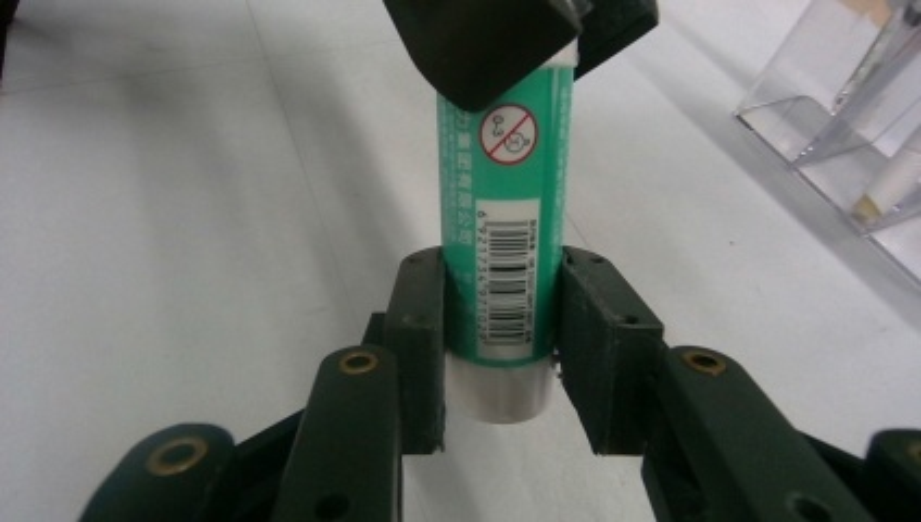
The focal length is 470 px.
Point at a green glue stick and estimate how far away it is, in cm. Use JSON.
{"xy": [502, 144], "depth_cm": 7.6}
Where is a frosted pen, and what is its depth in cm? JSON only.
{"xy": [893, 183], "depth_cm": 18.6}
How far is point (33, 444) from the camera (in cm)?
12.4
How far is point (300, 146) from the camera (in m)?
0.20
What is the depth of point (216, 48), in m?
0.23
